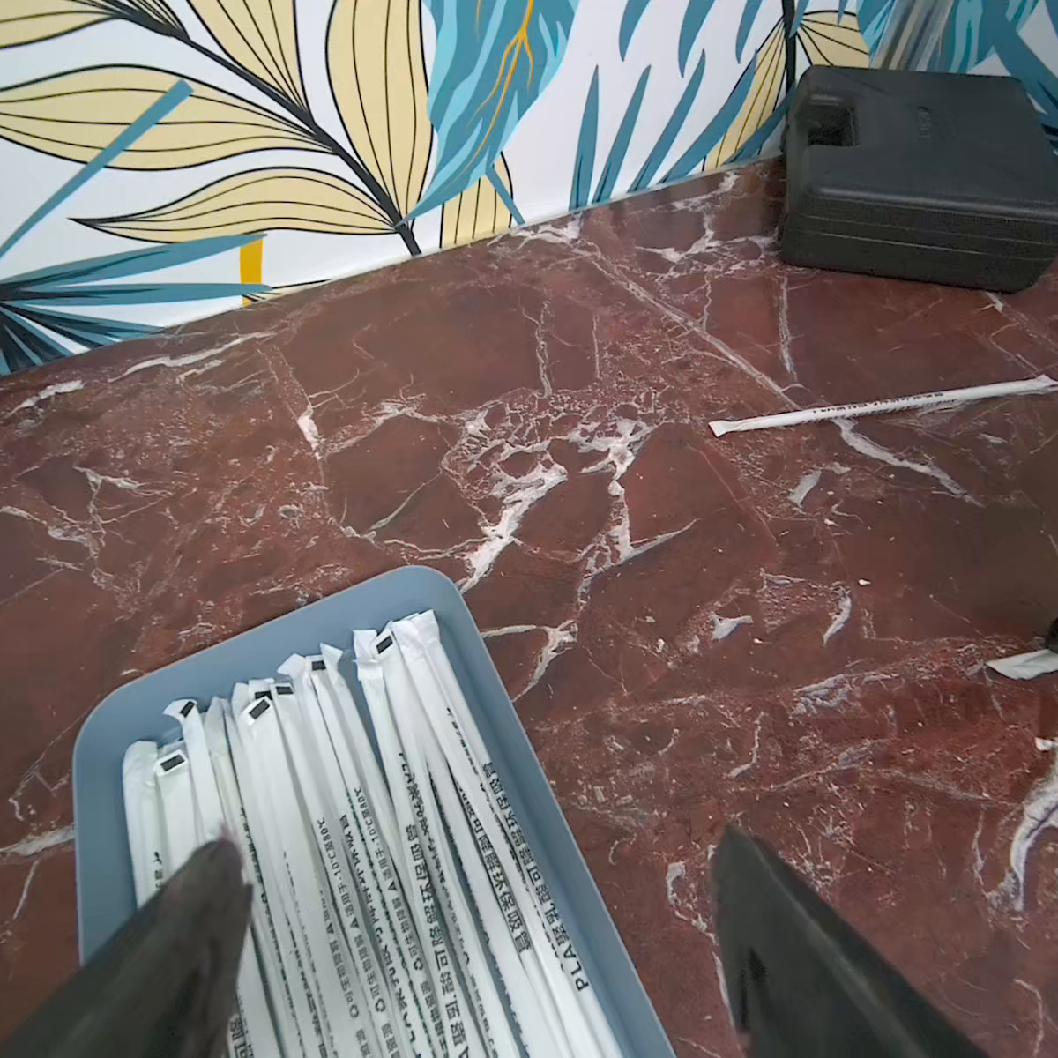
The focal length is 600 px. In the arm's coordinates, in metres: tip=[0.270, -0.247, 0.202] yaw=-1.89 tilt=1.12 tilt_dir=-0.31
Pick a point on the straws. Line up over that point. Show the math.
Straws: at (366, 824)
Spot straight below the gripper: (484, 950)
Error right in the picture ~ -0.054 m
Error up in the picture ~ 0.044 m
Picture right, in the arm's axes = (cos(yaw), sin(yaw)) = (cos(-1.89), sin(-1.89)) = (-0.314, -0.949)
Picture up, in the arm's axes = (-sin(yaw), cos(yaw)) = (0.949, -0.314)
Move = error right * picture right + error up * picture up = -0.054 * (-0.314, -0.949) + 0.044 * (0.949, -0.314) = (0.059, 0.037) m
Goal = tip + move = (0.270, -0.247) + (0.059, 0.037) = (0.329, -0.210) m
Length of the move = sqrt(0.059**2 + 0.037**2) = 0.070 m
Lined up before moving (within 0.02 m)? 0.070 >= 0.02, so no
